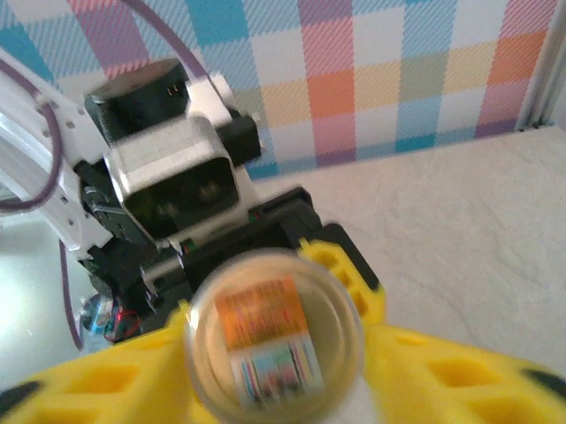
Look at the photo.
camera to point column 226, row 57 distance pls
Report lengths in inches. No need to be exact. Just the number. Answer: 24
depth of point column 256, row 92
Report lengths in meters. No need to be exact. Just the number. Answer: 0.64
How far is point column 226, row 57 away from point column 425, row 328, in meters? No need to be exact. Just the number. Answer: 0.52
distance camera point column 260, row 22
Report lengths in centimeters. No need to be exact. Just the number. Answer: 56
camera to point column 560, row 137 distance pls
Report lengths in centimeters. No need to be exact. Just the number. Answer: 64
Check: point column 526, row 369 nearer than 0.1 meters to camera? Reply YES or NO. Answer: YES.
